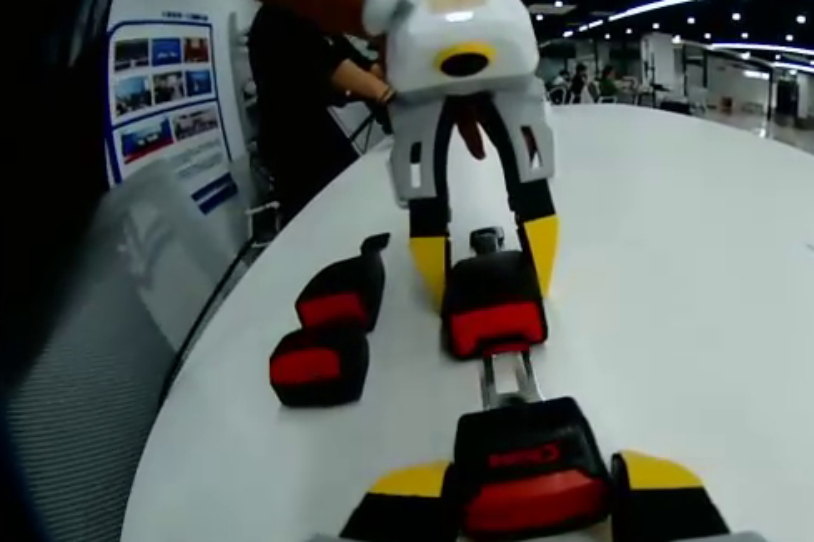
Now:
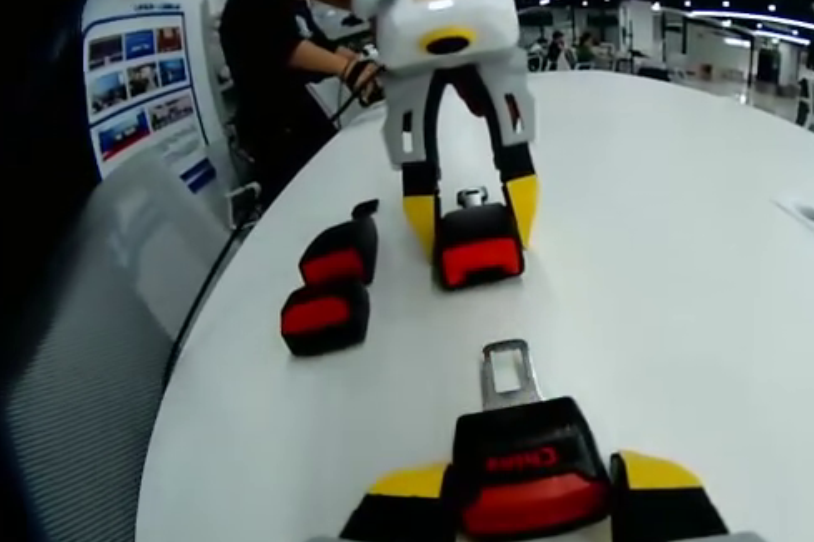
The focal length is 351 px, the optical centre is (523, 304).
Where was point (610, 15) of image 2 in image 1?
[632, 49]
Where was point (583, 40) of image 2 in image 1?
[606, 74]
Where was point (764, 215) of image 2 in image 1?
[798, 260]
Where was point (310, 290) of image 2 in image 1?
[304, 335]
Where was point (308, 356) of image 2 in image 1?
[299, 407]
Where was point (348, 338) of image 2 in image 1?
[342, 395]
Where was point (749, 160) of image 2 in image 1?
[778, 198]
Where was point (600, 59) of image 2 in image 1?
[622, 92]
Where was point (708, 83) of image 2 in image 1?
[728, 117]
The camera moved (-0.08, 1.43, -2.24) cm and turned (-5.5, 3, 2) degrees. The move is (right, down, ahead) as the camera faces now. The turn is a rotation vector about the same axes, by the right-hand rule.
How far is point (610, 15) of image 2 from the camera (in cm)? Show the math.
In image 1: (632, 49)
Lens distortion: too large to triangulate
Depth by eye ≈ 437.6 cm
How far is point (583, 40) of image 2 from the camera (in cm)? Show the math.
In image 1: (606, 74)
Lens distortion: too large to triangulate
Depth by eye ≈ 462.9 cm
